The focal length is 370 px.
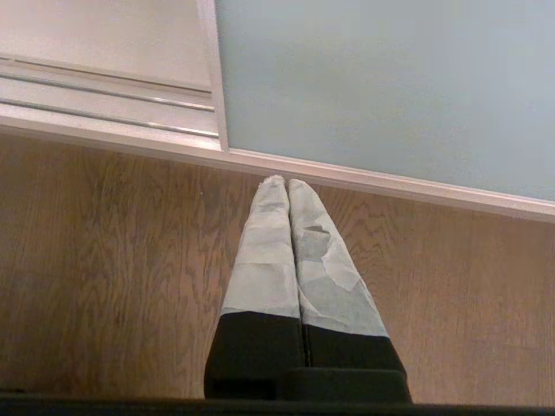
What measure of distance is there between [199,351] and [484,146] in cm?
47.5

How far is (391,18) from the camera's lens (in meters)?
0.24

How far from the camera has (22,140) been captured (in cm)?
57.8

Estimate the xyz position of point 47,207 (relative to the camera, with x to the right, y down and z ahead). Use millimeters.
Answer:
(-370, 0, 570)

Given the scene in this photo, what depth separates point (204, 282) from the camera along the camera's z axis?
1.919ft

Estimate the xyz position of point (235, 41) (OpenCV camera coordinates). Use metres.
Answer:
(-0.032, -0.124, 0.277)

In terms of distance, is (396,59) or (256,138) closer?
(396,59)

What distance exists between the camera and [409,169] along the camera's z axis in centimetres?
51.3

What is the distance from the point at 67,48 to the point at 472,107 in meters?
0.54

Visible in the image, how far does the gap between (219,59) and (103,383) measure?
0.51 metres

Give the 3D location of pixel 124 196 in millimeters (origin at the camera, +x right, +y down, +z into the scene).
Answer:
(-248, -18, 587)

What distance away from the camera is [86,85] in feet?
1.75

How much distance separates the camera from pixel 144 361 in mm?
560

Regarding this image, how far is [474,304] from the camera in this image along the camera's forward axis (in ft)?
2.06

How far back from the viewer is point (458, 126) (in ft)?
1.25

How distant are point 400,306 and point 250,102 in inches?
16.57

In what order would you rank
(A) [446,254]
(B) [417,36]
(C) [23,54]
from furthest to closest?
(A) [446,254] → (C) [23,54] → (B) [417,36]

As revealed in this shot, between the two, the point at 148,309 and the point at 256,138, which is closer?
the point at 256,138

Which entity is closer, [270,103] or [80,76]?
[270,103]

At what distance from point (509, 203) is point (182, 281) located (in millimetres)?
512

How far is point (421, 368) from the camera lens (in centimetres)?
60.6

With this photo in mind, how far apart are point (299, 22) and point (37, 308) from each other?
1.855 feet

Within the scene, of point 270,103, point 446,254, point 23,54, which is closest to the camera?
point 270,103
